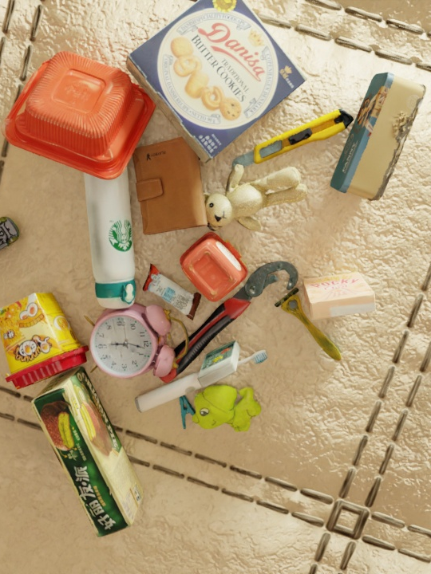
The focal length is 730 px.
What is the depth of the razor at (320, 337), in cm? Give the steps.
Edges: (279, 299), (341, 357)
Actual span across the line of sight ≈ 12.8 cm
Apparent span = √((341 − 279)² + (357 − 299)²) = 85 px
Depth = focal length × actual span ÷ apparent span = 730 × 12.8 ÷ 85 = 109.9 cm
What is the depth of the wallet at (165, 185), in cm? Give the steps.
Edges: (161, 141), (176, 229)
Actual span across the line of sight ≈ 13.1 cm
Apparent span = √((176 − 161)² + (229 − 141)²) = 89 px
Depth = focal length × actual span ÷ apparent span = 730 × 13.1 ÷ 89 = 107.4 cm
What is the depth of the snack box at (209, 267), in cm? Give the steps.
Edges: (194, 242), (234, 289)
Actual span across the line of sight ≈ 9.1 cm
Apparent span = √((234 − 194)² + (289 − 242)²) = 62 px
Depth = focal length × actual span ÷ apparent span = 730 × 9.1 ÷ 62 = 107.1 cm
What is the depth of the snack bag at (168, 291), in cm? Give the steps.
Edges: (147, 276), (197, 307)
Actual span across the line of sight ≈ 8.9 cm
Apparent span = √((197 − 147)² + (307 − 276)²) = 59 px
Depth = focal length × actual span ÷ apparent span = 730 × 8.9 ÷ 59 = 110.1 cm
